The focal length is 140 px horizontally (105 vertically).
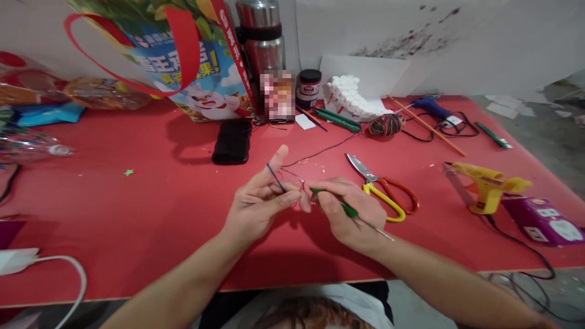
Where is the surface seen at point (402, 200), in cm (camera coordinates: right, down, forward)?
(21.7, 9.4, 29.0)

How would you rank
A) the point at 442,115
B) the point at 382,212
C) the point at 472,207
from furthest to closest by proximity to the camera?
the point at 442,115
the point at 472,207
the point at 382,212

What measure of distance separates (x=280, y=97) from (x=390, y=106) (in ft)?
1.107

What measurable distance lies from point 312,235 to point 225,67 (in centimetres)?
42.5

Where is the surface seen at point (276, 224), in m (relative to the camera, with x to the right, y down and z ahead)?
(-0.036, 0.149, 0.271)

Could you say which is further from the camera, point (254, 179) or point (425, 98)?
point (425, 98)

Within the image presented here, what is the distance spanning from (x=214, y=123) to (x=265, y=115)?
15.3 cm

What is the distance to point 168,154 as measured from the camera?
35.1cm

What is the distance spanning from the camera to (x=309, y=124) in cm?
39.8

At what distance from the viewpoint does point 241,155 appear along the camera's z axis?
339 millimetres

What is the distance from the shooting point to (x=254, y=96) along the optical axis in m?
0.356

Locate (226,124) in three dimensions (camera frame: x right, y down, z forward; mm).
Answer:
(-183, -144, 383)

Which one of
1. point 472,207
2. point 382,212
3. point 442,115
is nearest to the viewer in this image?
point 382,212

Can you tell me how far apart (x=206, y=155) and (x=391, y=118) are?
17.72 inches

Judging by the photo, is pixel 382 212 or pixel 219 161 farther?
pixel 219 161

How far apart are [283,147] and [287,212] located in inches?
7.48

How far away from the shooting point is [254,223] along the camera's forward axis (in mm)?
153

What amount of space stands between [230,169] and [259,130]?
0.155m

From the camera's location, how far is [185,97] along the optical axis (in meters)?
0.288

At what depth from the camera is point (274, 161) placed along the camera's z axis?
0.165 m

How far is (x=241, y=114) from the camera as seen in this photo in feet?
1.222

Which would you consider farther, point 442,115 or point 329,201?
point 442,115

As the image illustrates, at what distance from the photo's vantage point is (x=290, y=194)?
174 mm
